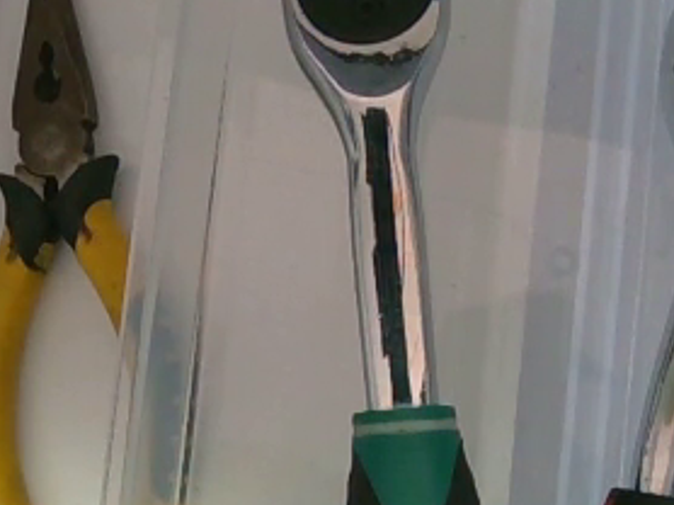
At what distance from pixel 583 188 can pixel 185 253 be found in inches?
3.87

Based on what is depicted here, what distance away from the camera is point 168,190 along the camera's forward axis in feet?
0.807

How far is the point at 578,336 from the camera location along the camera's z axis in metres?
0.229

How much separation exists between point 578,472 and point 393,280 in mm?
98

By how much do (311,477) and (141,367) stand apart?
51mm

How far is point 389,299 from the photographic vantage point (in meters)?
0.153

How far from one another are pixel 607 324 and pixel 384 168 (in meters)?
0.097

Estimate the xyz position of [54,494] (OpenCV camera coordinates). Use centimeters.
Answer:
(-7.4, 6.3, 24.1)

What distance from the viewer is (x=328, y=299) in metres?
0.237

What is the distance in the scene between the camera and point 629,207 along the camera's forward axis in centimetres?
23.0

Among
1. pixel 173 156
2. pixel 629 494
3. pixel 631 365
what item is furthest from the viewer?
pixel 173 156

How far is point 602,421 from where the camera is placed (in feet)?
0.742

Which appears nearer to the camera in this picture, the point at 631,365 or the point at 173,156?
the point at 631,365

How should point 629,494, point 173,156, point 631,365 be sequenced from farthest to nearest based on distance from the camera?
1. point 173,156
2. point 631,365
3. point 629,494

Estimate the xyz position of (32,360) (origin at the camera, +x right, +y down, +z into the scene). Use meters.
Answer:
(-0.081, 0.029, 0.245)

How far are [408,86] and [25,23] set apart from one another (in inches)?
5.58

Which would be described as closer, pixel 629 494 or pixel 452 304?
pixel 629 494

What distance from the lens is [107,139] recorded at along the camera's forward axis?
24.9cm

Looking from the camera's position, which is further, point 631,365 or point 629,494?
point 631,365

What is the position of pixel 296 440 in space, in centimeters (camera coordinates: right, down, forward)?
(-1.0, 4.6, 23.4)

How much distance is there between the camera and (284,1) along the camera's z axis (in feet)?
0.515

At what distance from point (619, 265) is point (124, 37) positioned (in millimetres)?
138

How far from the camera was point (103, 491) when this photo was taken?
0.239 meters
